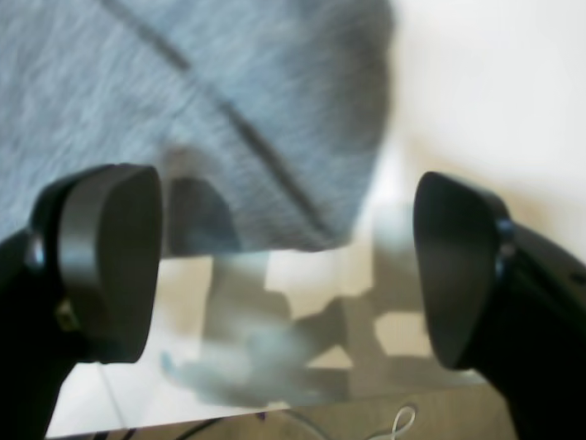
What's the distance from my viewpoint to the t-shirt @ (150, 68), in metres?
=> 0.155 m
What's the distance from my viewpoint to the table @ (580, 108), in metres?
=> 0.148 m
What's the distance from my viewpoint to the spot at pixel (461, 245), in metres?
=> 0.087 m
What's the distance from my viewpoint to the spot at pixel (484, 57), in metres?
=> 0.148 m
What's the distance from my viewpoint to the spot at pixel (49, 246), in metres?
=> 0.074 m
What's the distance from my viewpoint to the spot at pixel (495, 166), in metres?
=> 0.155 m
